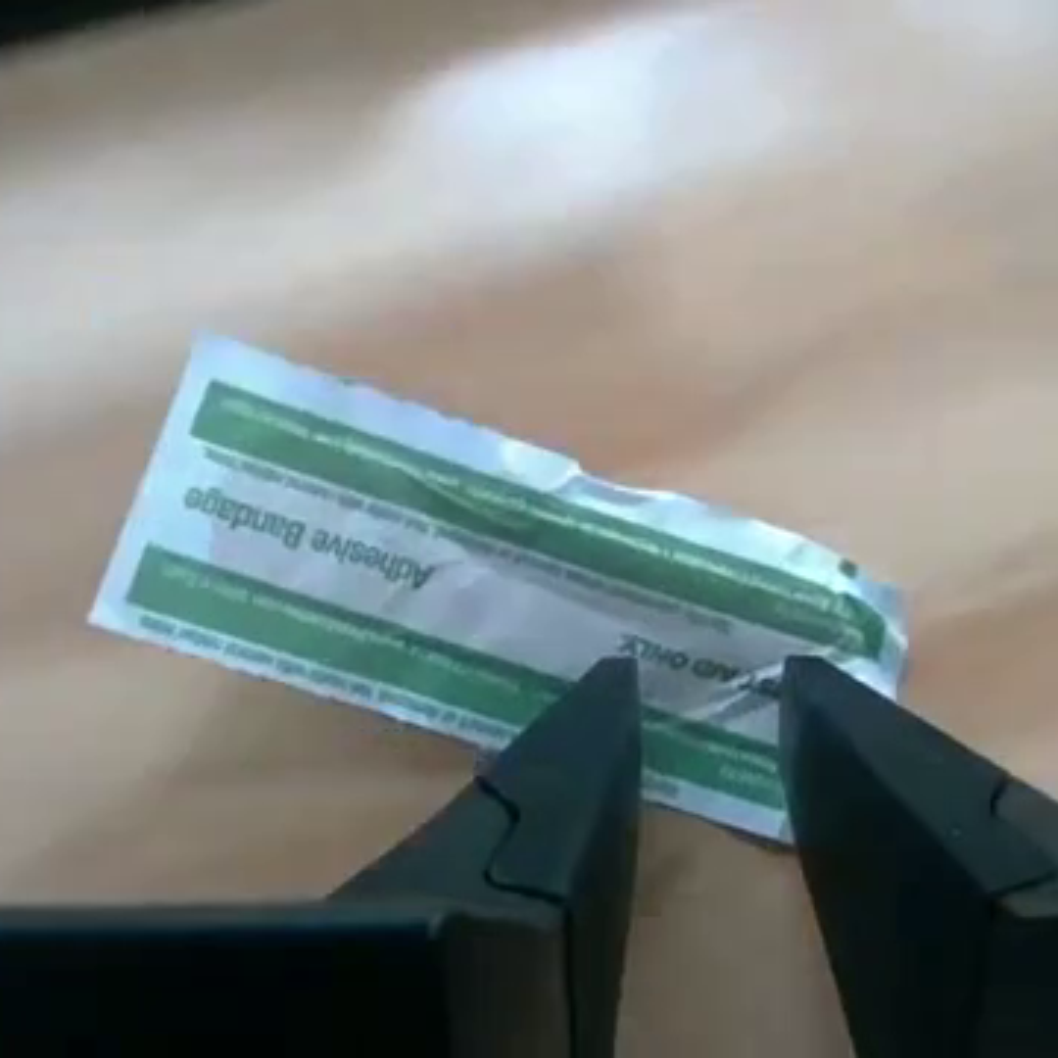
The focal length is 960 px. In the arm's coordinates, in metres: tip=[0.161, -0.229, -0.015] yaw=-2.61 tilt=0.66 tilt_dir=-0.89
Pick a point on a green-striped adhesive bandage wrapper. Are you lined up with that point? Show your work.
Green-striped adhesive bandage wrapper: pixel (468, 574)
Where the gripper would land if it went straight down: (725, 704)
Gap right in the image ≈ -0.033 m
Gap up in the image ≈ 0.017 m
Image right, in the arm's axes = (cos(yaw), sin(yaw)) = (cos(-2.61), sin(-2.61)) = (-0.862, -0.507)
Image up, in the arm's axes = (-sin(yaw), cos(yaw)) = (0.507, -0.862)
Move = gap right × image right + gap up × image up = -0.033 × (-0.862, -0.507) + 0.017 × (0.507, -0.862) = (0.037, 0.002) m
Target = tip + move = (0.161, -0.229) + (0.037, 0.002) = (0.198, -0.227) m
Distance to move = √(0.037² + 0.002²) = 0.037 m
Lined up (within 0.02 m)? 0.037 ≥ 0.02, so no
